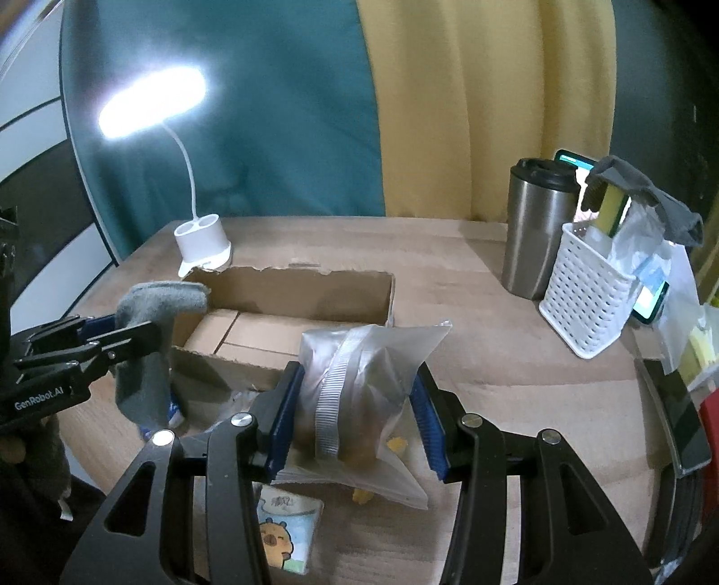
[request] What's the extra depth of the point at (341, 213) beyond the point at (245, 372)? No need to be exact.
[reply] 34 cm
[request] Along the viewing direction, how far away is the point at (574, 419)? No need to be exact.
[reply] 18 cm
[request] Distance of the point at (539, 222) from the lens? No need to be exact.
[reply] 24 cm
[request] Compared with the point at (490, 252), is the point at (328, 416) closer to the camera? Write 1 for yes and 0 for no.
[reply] 1
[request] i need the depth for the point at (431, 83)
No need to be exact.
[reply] 31 cm
